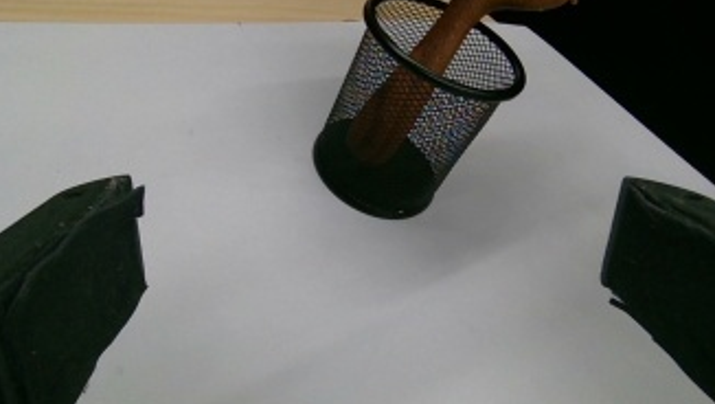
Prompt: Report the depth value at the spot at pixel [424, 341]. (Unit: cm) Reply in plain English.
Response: That's 23.9 cm.

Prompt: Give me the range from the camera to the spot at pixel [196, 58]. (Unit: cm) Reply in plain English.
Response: 32.0 cm.

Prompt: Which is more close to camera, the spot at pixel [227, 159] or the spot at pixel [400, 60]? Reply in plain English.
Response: The spot at pixel [400, 60] sits closer.

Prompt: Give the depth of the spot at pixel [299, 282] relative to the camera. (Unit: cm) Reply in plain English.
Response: 23.4 cm from the camera.

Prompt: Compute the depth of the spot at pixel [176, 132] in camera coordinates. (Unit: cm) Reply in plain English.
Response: Close to 26.8 cm.

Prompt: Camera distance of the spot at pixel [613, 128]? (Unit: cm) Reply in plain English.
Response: Maybe 49.6 cm.

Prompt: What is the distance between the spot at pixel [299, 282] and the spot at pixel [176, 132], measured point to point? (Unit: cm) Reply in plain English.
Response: They're about 11.4 cm apart.

